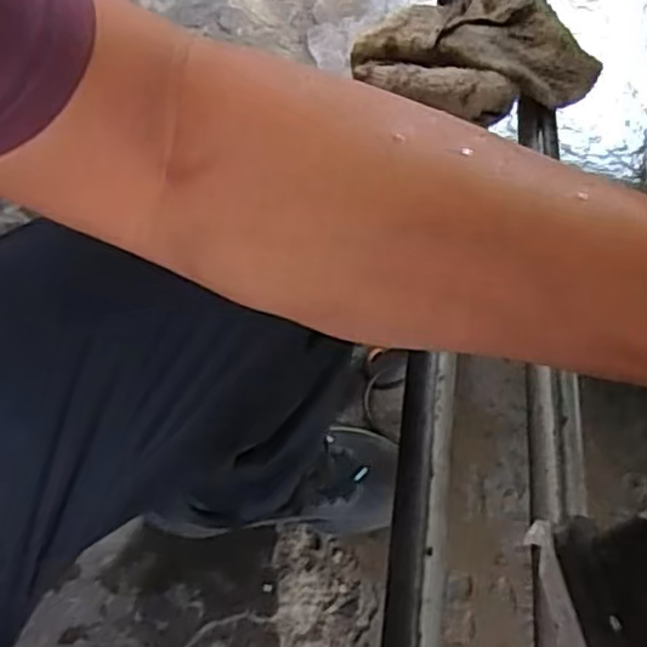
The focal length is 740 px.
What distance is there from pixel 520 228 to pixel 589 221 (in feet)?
0.070

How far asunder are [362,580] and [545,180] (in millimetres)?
660

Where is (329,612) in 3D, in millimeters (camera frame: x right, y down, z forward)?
(13, 283, 792)

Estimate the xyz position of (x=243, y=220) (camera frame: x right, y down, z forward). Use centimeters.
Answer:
(-2.6, -3.7, 26.3)

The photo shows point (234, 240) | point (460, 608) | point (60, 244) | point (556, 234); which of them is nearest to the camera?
point (556, 234)

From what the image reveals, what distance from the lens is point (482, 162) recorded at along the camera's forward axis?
233mm

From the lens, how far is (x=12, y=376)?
404 mm

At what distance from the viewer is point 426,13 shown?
21.31 inches

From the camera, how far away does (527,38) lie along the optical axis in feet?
1.797

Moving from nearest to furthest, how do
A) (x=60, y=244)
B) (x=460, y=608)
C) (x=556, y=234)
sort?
1. (x=556, y=234)
2. (x=60, y=244)
3. (x=460, y=608)

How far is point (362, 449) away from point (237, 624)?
0.198 meters

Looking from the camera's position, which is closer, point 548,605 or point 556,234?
point 556,234

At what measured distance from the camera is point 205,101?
26.1 cm

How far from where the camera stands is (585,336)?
222 mm

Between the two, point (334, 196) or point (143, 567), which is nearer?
point (334, 196)

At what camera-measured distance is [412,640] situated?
381 millimetres

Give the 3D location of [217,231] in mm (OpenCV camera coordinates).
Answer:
(-36, -34, 269)

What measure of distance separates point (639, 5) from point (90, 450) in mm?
1276

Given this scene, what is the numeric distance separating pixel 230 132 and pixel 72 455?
221 mm

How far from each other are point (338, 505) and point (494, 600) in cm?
19.4

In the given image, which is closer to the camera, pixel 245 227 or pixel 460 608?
pixel 245 227

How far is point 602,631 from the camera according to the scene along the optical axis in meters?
0.235

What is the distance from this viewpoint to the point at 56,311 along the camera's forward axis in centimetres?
38.4
